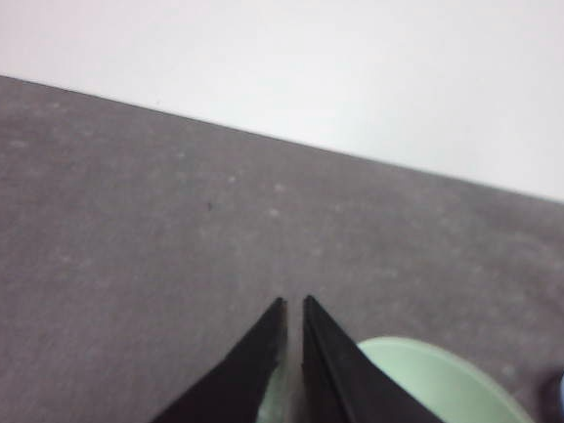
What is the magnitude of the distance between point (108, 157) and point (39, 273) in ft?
0.731

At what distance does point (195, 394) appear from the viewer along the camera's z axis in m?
0.078

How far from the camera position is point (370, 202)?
2.105 feet

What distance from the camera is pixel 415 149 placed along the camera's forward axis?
0.822 metres

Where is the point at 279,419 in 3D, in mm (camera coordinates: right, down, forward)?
(-1, 50, 107)

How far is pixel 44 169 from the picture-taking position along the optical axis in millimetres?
470

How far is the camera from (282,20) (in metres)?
0.672

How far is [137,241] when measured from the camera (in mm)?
407

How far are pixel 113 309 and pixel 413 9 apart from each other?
2.045 feet

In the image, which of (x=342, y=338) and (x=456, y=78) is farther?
(x=456, y=78)

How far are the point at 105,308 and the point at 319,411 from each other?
0.895ft

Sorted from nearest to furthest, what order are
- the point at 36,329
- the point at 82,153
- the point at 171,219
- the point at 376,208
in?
the point at 36,329 < the point at 171,219 < the point at 82,153 < the point at 376,208

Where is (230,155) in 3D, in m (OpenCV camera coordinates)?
(-0.075, -0.081, 0.646)

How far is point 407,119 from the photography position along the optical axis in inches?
30.97

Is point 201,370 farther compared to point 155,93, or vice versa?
point 155,93

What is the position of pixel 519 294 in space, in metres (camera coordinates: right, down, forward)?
(0.285, 0.100, 0.528)

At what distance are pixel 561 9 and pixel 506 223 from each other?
36.8 centimetres

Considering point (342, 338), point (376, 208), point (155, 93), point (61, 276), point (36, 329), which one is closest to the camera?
point (342, 338)

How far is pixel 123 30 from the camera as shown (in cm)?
65.1

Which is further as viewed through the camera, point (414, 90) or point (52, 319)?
point (414, 90)

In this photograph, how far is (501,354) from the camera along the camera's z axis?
1.365ft

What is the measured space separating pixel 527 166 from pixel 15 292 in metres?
0.882

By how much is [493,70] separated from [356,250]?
476 mm
